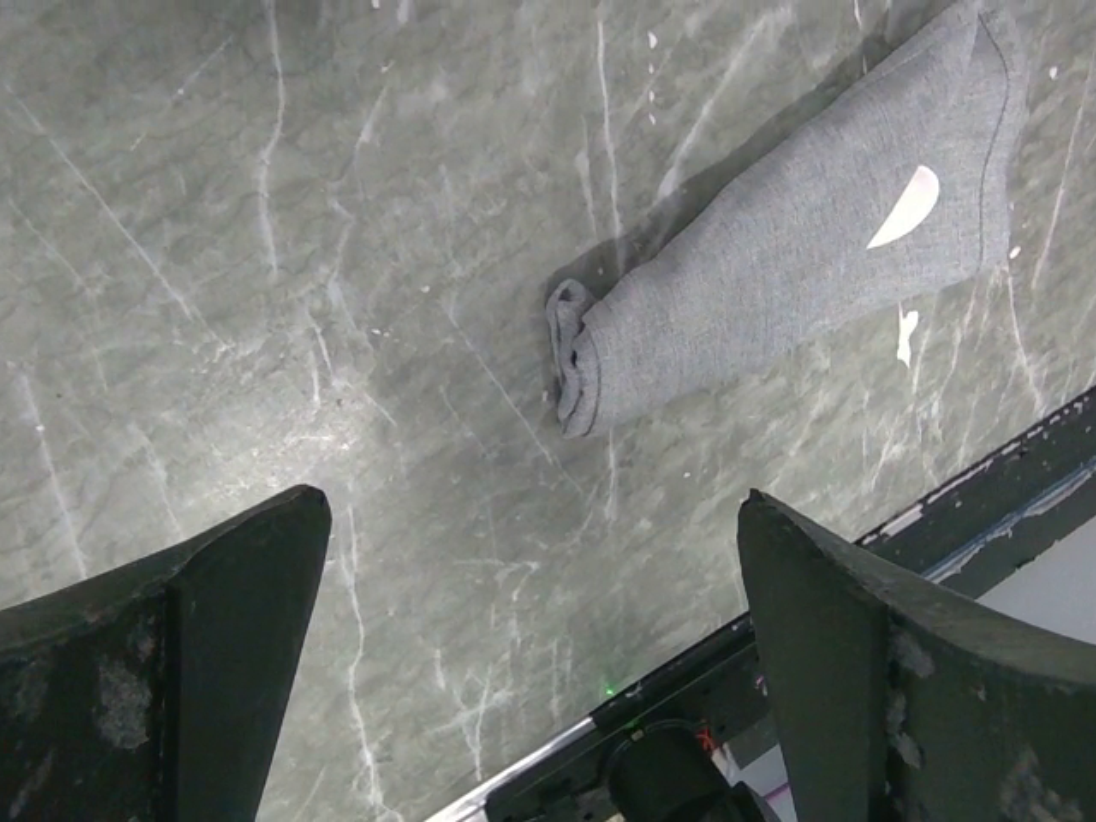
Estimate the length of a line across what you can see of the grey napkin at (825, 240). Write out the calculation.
Actual size ≈ 26.3 cm
Endpoints: (563, 427), (1024, 99)
Size in the image = sqrt((1024 - 563)^2 + (427 - 99)^2) = 566 px
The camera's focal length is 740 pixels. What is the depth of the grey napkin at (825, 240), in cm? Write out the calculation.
Depth = focal length * actual size / size in the image = 740 * 26.3 / 566 = 34.4 cm
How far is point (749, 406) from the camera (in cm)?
39.4
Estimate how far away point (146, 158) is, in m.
0.251
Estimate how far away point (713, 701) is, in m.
0.465
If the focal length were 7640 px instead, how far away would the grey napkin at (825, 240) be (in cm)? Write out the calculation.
Depth = focal length * actual size / size in the image = 7640 * 26.3 / 566 = 355.0 cm
